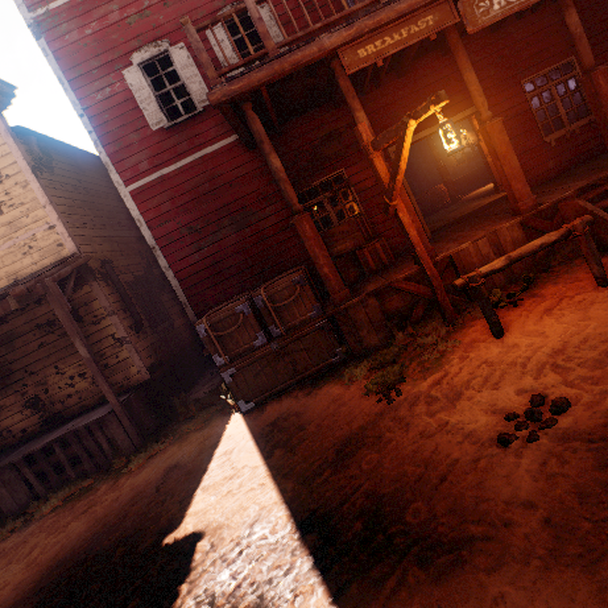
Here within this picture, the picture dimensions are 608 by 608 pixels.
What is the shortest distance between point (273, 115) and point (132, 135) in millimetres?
3591

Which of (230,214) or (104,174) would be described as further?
(104,174)

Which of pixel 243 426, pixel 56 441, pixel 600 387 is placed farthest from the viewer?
pixel 56 441

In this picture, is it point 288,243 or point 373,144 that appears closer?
point 373,144

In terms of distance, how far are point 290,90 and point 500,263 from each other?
16.7 ft

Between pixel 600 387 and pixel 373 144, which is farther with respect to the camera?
pixel 373 144

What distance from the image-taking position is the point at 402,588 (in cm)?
264

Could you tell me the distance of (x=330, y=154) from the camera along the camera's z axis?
955 cm

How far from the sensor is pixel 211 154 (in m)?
9.65

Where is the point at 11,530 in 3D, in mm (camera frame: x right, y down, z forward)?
(-4983, 3879, 8120)

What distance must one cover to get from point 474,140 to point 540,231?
48.2 feet

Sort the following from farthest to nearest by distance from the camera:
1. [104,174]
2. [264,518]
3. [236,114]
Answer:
[104,174]
[236,114]
[264,518]

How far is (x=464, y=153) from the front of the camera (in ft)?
63.7

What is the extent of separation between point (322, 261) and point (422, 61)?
573cm

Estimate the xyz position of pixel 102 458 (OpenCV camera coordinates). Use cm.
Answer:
(-376, 289, 865)

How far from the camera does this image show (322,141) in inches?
375

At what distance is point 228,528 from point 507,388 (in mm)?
3095

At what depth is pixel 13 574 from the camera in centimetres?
618

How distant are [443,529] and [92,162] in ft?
44.4

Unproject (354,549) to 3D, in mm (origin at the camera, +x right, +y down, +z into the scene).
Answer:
(390, 1813, 3206)

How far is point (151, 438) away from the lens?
8854 millimetres

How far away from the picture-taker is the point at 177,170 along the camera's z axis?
31.9ft

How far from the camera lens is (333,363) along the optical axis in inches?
298
